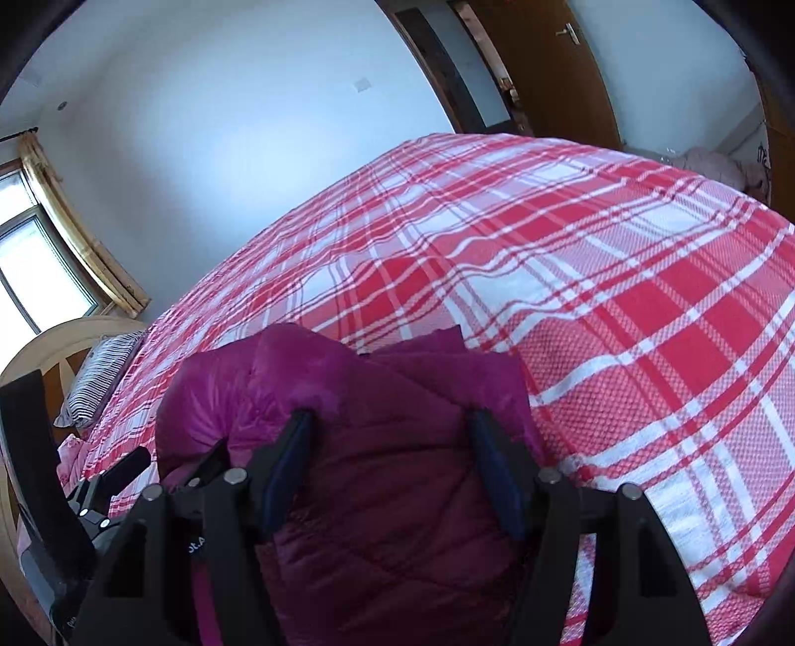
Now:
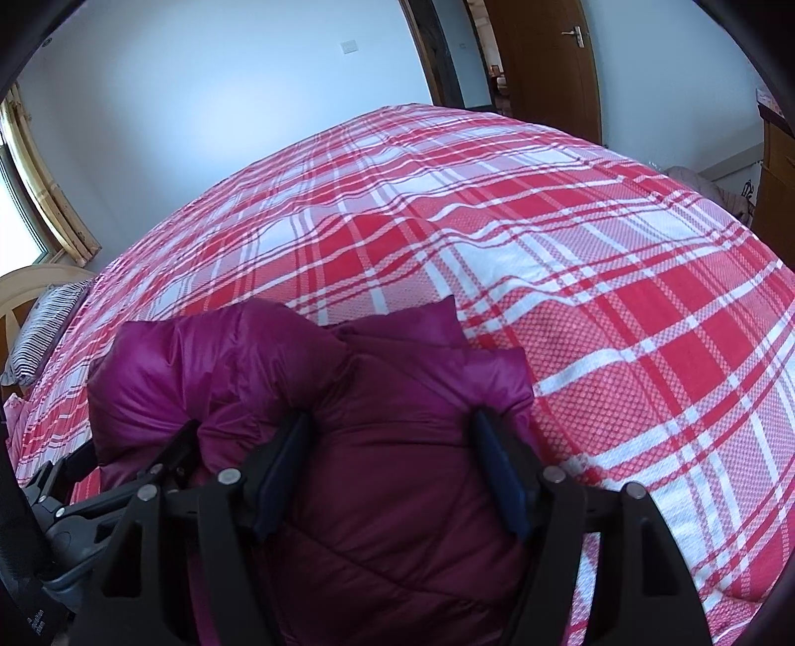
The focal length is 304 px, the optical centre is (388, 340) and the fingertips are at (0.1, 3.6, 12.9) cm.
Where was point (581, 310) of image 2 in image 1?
[579, 323]
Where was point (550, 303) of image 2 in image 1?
[548, 321]
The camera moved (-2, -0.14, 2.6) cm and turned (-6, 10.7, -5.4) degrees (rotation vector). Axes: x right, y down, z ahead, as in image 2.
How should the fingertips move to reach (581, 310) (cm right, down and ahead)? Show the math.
In image 1: (579, 323)
Lens distortion: large, but it mostly cancels out here
With the camera's turn undone = (579, 323) rotated by (6, -10.7, 5.4) degrees = (511, 308)
Disparity in x = 511 - 581 = -70 px
Pixels from centre = 511 - 388 = 123 px
Depth = (focal length * move right - pixels from centre * move ahead) / disparity = (304 * (-2) - 123 * 2.6) / (-70) = (-608 - 319.8) / (-70) = -927.8 / (-70) = 13.3 cm
Right of the camera ≈ 9.9 cm
Down from the camera ≈ -1.5 cm
Offset = (right, down, depth) - fingertips = (9.9, -1.5, 13.3) - (0.1, 3.6, 12.9) = (9.8, -5.1, 0.4) cm
If I closed now, would that point be between the fingertips? no
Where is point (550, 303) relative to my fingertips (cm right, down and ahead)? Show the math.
In image 1: (548, 321)
Lens distortion: large, but it mostly cancels out here
With the camera's turn undone = (548, 321) rotated by (6, -10.7, 5.4) degrees = (485, 303)
Disparity in x = 485 - 550 = -65 px
Pixels from centre = 485 - 388 = 97 px
Depth = (focal length * move right - pixels from centre * move ahead) / disparity = (304 * (-2) - 97 * 2.6) / (-65) = (-608 - 252.2) / (-65) = -860.2 / (-65) = 13.2 cm
Right of the camera ≈ 7.8 cm
Down from the camera ≈ -1.8 cm
Offset = (right, down, depth) - fingertips = (7.8, -1.8, 13.2) - (0.1, 3.6, 12.9) = (7.7, -5.4, 0.3) cm
If I closed now, would that point be between the fingertips? no
